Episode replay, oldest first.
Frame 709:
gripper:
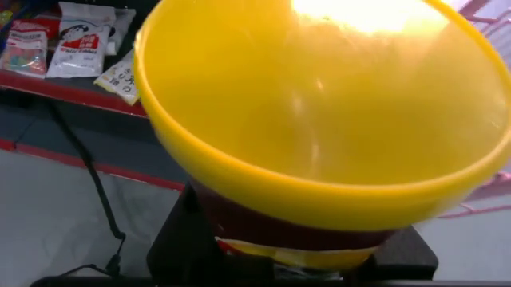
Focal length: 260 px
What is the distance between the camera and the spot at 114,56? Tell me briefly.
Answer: The depth is 700 mm.
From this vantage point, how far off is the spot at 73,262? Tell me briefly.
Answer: It's 951 mm away.
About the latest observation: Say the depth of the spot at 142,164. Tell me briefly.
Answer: Its depth is about 993 mm.
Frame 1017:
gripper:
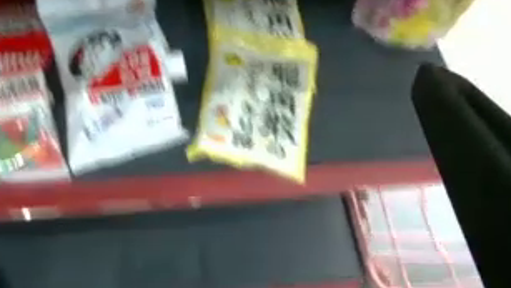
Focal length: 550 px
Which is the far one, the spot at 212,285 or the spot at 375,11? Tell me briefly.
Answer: I think the spot at 212,285.
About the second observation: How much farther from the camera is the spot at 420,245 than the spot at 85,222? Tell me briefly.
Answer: Close to 190 mm.
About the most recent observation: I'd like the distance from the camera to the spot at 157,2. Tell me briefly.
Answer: Close to 700 mm.
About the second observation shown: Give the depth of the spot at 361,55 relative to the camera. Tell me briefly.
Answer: Roughly 756 mm from the viewpoint.
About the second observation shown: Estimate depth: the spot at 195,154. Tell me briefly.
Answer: About 604 mm from the camera.
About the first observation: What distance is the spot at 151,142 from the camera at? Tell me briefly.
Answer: Its depth is about 1032 mm.
